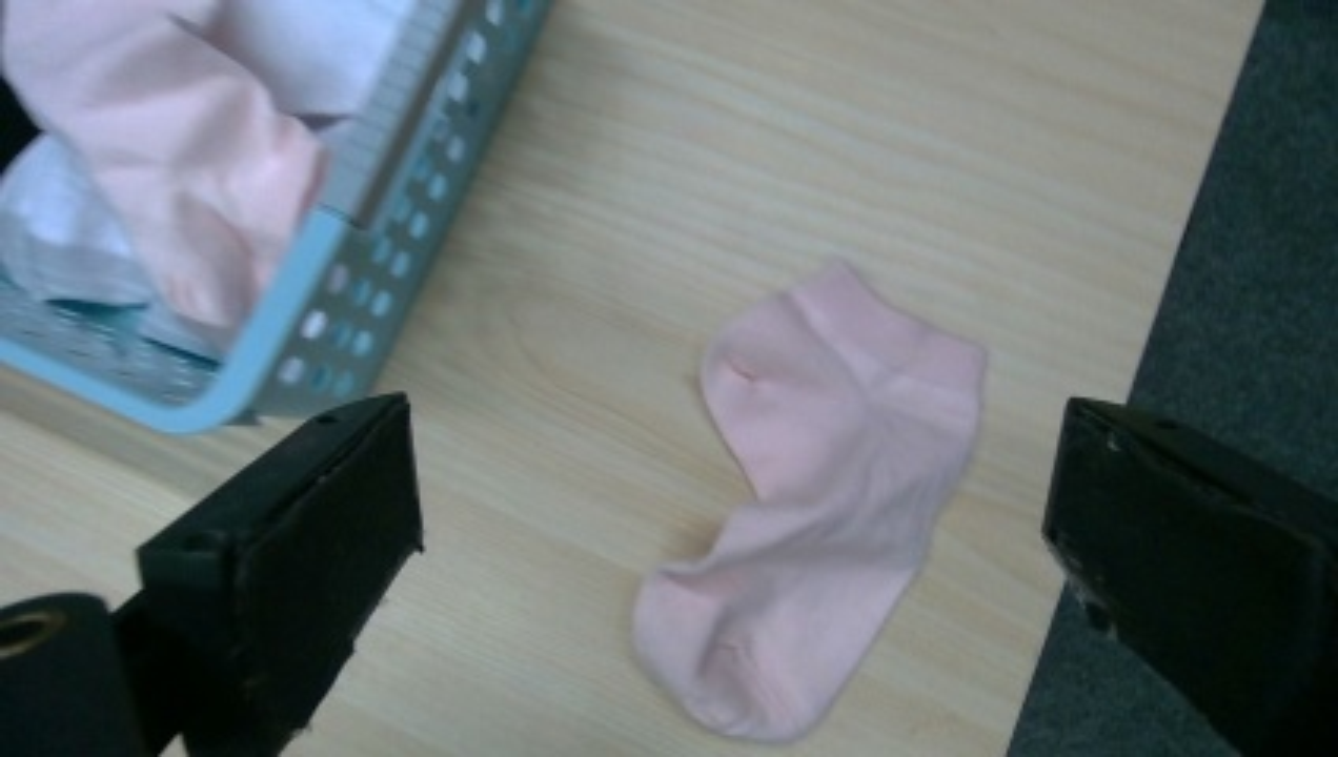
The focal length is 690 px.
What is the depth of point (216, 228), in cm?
22.1
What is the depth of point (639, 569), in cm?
23.8
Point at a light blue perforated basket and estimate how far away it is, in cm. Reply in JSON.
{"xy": [307, 354], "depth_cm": 20.2}
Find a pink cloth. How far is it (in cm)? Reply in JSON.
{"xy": [206, 165], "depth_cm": 21.5}
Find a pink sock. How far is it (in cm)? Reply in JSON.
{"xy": [837, 386], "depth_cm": 23.8}
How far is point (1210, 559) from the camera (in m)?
0.07
